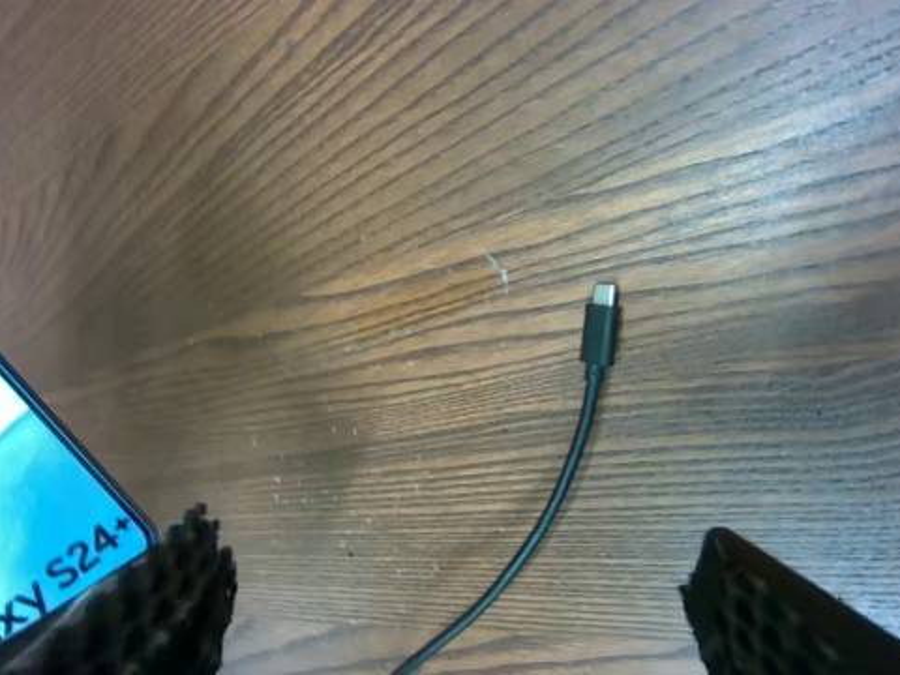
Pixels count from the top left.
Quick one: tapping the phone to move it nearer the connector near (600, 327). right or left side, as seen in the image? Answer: Left
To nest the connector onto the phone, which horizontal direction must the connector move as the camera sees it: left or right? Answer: Left
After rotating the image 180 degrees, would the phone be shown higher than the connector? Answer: Yes
